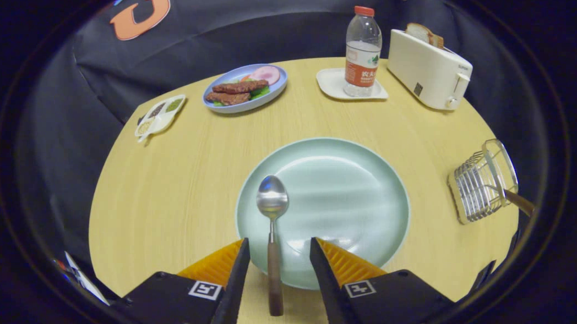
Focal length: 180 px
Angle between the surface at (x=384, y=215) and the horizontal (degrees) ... 11
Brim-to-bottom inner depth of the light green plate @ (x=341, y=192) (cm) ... 2
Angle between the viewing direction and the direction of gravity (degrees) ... 32
